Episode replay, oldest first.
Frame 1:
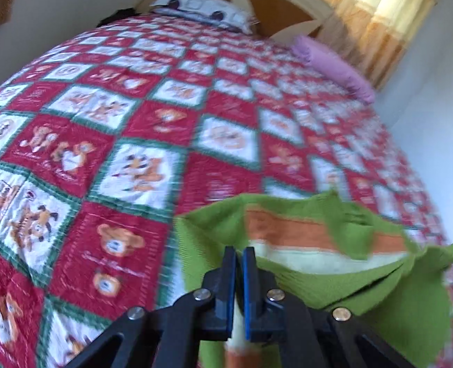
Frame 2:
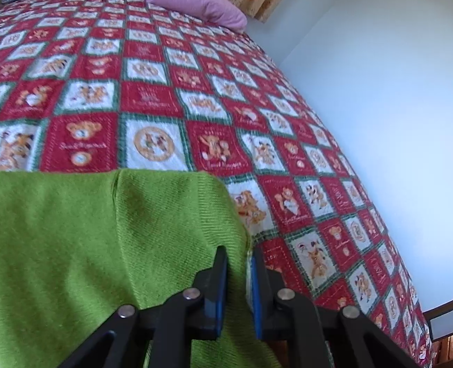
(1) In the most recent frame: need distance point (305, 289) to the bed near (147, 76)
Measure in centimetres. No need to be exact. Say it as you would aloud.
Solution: thirty-nine centimetres
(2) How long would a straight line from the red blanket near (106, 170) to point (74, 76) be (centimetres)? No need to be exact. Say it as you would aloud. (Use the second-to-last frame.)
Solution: twenty-four centimetres
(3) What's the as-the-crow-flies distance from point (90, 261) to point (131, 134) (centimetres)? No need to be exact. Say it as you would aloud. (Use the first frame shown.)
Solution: fifteen centimetres
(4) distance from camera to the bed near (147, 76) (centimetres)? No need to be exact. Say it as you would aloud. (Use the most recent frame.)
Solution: thirty-one centimetres
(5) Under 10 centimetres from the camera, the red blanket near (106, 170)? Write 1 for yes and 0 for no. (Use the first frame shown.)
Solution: 0
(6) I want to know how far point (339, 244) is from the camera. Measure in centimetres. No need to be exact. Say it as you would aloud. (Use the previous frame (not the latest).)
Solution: twenty-two centimetres
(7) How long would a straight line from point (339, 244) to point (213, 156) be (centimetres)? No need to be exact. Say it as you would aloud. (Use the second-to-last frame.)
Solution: eighteen centimetres
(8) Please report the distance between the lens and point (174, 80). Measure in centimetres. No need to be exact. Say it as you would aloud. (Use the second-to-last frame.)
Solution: thirty-five centimetres
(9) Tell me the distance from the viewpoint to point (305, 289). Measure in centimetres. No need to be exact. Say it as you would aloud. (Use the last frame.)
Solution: twenty-two centimetres
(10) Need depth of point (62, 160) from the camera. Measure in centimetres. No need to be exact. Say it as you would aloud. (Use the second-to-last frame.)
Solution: seventeen centimetres
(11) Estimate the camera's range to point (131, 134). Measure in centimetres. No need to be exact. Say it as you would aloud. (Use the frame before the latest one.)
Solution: twenty-three centimetres
